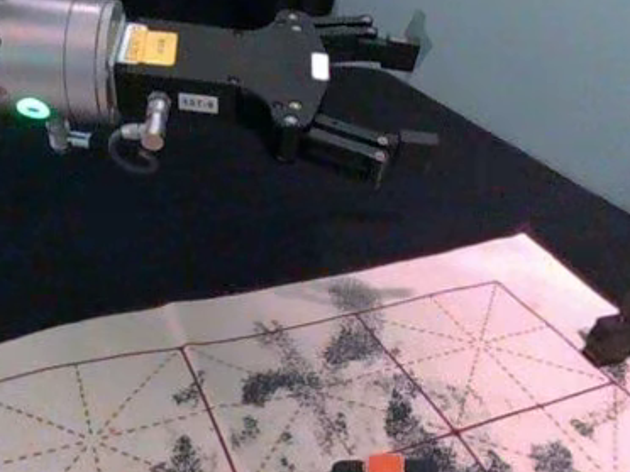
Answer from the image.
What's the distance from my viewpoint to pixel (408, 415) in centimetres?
29.9 centimeters

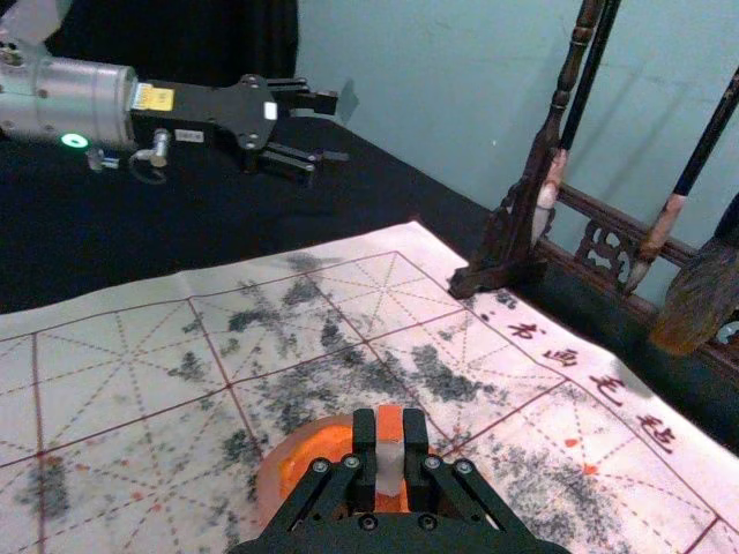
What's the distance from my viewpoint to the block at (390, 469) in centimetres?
14.4 centimeters

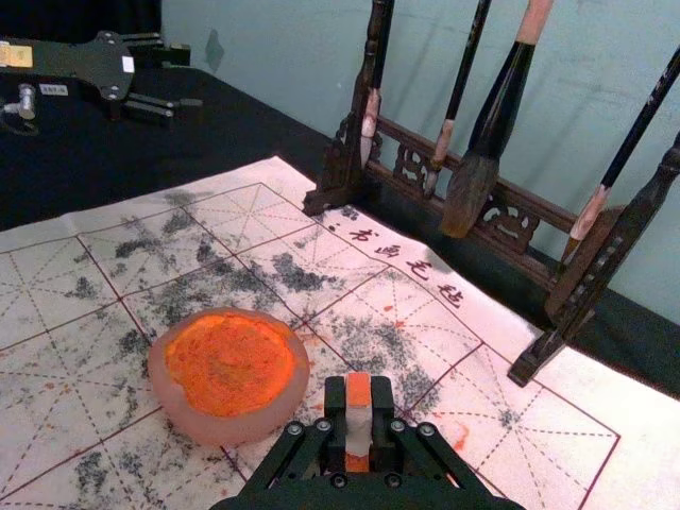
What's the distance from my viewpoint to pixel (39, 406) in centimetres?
24.2 centimeters

